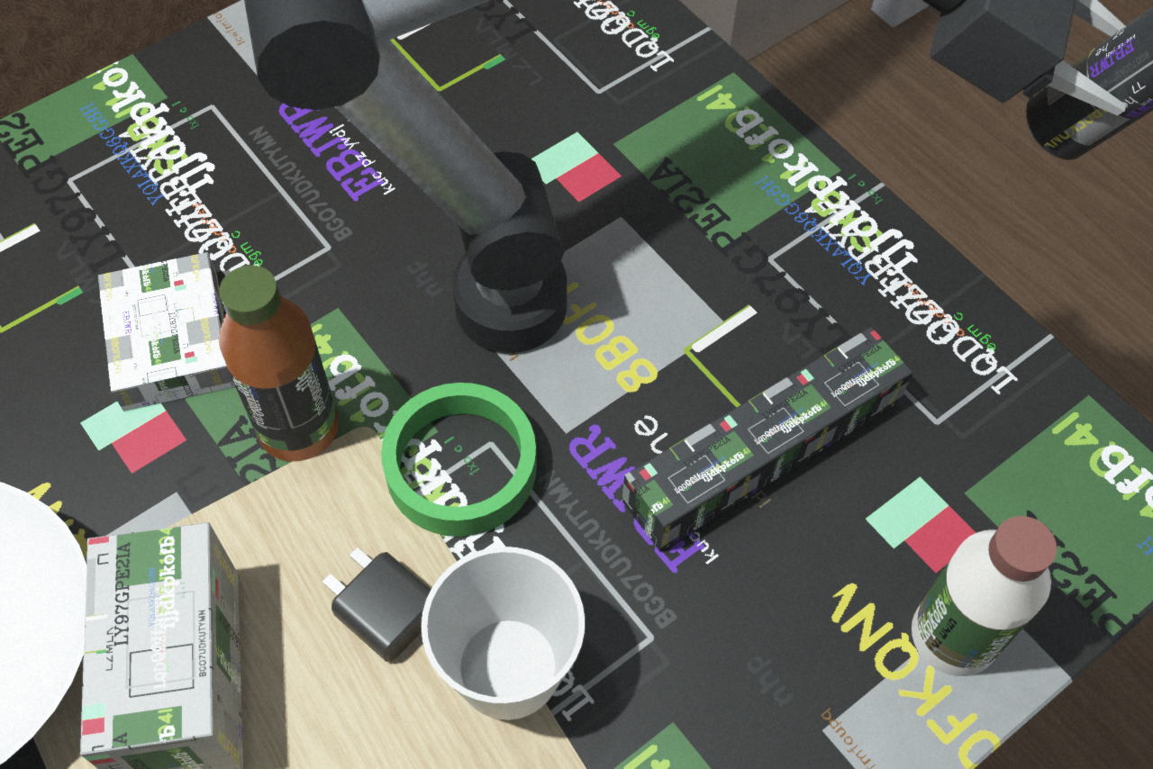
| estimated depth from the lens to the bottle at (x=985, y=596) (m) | 0.671 |
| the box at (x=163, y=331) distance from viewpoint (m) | 0.832 |
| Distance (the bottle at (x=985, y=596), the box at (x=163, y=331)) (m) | 0.519 |
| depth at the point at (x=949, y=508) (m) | 0.808 |
